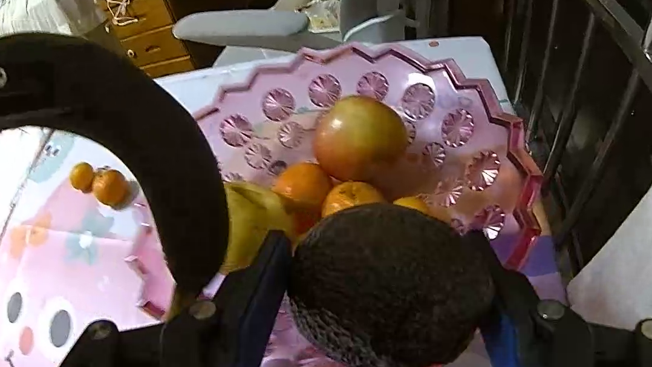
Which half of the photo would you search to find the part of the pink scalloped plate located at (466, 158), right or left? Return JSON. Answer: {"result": "right"}
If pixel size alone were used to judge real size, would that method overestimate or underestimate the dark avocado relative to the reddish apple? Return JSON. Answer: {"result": "overestimate"}
